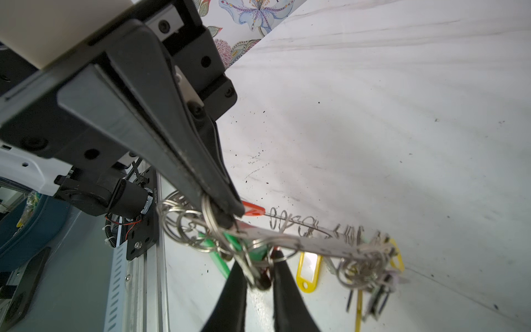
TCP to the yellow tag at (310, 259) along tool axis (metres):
0.08
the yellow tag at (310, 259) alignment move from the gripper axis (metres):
right 0.06, then down 0.10
